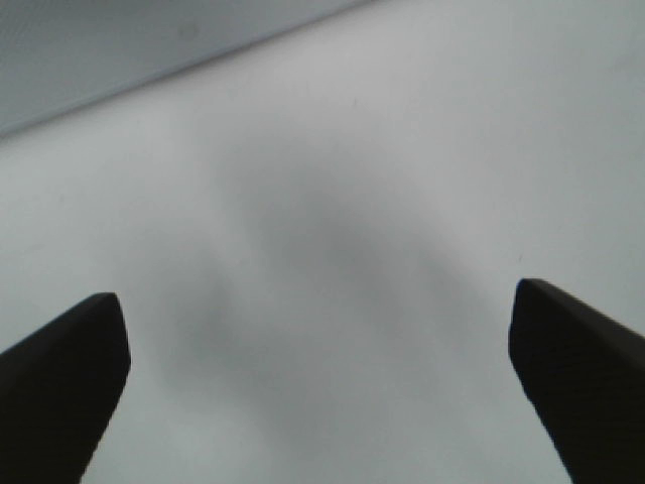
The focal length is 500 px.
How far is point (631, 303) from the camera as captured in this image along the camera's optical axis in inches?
9.78

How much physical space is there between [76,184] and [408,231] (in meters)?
0.164

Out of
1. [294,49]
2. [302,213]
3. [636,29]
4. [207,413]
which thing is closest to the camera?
[207,413]

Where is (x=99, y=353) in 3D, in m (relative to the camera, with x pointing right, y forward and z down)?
(-0.047, 0.107, 0.028)

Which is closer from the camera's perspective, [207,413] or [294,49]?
[207,413]

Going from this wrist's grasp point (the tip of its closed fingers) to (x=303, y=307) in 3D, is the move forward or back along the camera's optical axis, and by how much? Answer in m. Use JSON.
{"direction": "forward", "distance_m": 0.114}

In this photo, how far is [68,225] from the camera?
0.776 feet

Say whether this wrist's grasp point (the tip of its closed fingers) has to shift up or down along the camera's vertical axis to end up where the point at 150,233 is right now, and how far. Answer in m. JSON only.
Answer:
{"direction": "up", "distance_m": 0.025}

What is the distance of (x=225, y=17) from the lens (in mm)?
235

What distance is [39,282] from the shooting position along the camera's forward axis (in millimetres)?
229

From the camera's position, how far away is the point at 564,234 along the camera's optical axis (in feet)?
0.836

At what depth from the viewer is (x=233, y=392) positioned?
8.78 inches

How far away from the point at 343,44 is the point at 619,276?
0.612 ft

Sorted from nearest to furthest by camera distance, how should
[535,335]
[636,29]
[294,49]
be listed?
[535,335] → [294,49] → [636,29]

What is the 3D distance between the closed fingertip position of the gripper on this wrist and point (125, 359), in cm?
4.7

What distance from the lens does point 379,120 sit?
0.263 metres

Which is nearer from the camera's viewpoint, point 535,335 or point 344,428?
point 535,335

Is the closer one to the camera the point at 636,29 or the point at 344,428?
the point at 344,428

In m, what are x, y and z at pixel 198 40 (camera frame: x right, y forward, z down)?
(-0.059, 0.240, -0.086)

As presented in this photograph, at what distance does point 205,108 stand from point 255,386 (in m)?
0.140

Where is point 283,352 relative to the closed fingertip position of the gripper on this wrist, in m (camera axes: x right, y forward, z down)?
(-0.017, 0.108, 0.029)

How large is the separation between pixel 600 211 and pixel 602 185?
0.049 feet

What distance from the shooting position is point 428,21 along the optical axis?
0.283 meters

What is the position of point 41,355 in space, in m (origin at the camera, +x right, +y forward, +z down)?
(-0.049, 0.089, 0.024)

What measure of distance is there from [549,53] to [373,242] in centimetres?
15.1

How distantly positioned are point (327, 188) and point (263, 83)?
67mm

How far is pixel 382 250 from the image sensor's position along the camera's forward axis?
0.245m
